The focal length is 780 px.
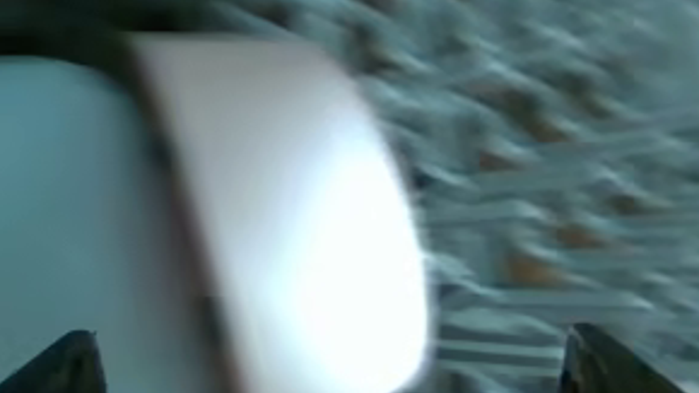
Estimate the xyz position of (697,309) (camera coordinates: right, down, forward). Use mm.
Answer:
(202, 64, 472)

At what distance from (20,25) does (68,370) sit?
0.20m

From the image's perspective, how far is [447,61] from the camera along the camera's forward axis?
375mm

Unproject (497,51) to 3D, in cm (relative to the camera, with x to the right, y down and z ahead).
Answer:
(7.6, -7.5, 40.1)

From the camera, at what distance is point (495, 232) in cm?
38.6

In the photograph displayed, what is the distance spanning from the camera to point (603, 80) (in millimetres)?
456

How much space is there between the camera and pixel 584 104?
441 mm

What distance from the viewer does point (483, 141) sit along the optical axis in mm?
386

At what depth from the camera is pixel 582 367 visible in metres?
0.09

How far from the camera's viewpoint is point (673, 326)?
46.0cm

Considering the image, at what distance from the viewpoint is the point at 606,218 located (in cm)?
43.8

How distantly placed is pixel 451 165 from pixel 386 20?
7.4cm

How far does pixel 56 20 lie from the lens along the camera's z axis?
258 mm

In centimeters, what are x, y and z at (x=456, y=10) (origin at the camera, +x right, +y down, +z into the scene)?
(5.3, -9.3, 38.4)
